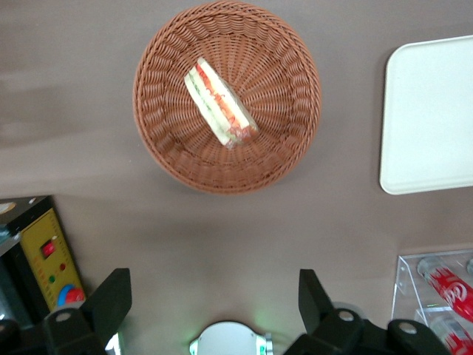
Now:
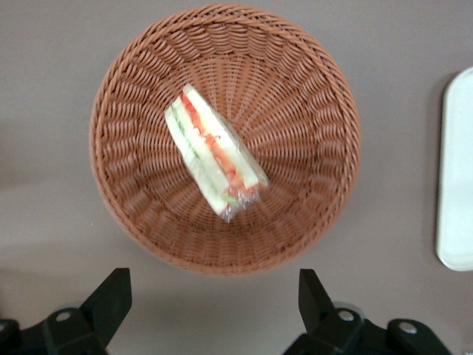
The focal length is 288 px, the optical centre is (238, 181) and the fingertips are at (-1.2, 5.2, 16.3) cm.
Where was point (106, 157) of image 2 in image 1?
[144, 110]
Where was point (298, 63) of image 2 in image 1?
[278, 42]
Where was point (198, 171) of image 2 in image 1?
[210, 118]
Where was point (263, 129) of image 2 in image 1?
[254, 90]
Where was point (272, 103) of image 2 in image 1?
[260, 71]
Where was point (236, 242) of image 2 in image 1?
[234, 172]
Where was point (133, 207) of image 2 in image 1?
[162, 146]
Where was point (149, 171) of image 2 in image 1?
[172, 121]
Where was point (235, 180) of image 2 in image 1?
[234, 123]
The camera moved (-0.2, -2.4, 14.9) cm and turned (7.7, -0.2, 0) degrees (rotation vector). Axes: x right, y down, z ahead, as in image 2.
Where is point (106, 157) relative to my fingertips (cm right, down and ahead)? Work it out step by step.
In image 1: (144, 110)
Lens distortion: small
Without the rotation = (144, 110) rotated by (-7.7, 0.2, 0) degrees = (147, 150)
Parallax in x = 147 - 106 = 41 px
Pixels from centre = 147 - 238 = -91 px
Depth = (focal length × move right - pixels from centre × move ahead) / parallax = (288 × (-0.2) - (-91) × 14.9) / 41 = (-57.6 - (-1355.9)) / 41 = 1298.3 / 41 = 31.7 cm
Right of the camera = (x - centre x) × depth / focal length = (106 - 238) × 31.7 / 288 = -14.5 cm
Down from the camera = (y - centre y) × depth / focal length = (157 - 181) × 31.7 / 288 = -2.6 cm
Offset = (right, down, depth) - fingertips = (-14.5, -2.6, 31.7) - (-1.2, 5.2, 16.3) = (-13.3, -7.8, 15.4) cm
Would closing now pinch that exact spot? no
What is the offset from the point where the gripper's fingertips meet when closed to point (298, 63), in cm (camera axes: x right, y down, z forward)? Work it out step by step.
In image 1: (278, 42)
Lens distortion: small
Without the rotation = (278, 42) rotated by (-7.7, 0.2, 0) degrees = (277, 87)
Parallax in y = 87 - 63 = 24 px
Pixels from centre = 87 - 181 = -94 px
Depth = (focal length × move down - pixels from centre × move ahead) / parallax = (288 × (-2.4) - (-94) × 14.9) / 24 = (-691.2 - (-1400.6)) / 24 = 709.4 / 24 = 29.6 cm
Right of the camera = (x - centre x) × depth / focal length = (298 - 238) × 29.6 / 288 = 6.2 cm
Down from the camera = (y - centre y) × depth / focal length = (63 - 181) × 29.6 / 288 = -12.1 cm
Offset = (right, down, depth) - fingertips = (6.2, -12.1, 29.6) - (-1.2, 5.2, 16.3) = (7.4, -17.3, 13.3) cm
Would closing now pinch that exact spot? no
